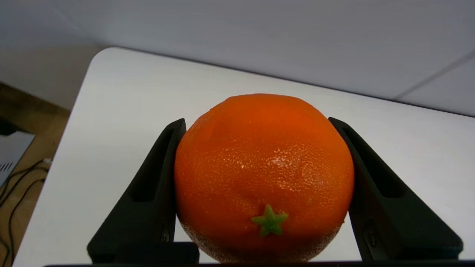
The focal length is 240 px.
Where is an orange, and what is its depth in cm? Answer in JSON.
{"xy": [264, 174], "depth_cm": 7.0}
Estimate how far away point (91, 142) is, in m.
0.293
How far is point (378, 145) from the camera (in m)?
0.286
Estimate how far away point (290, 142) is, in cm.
7.4
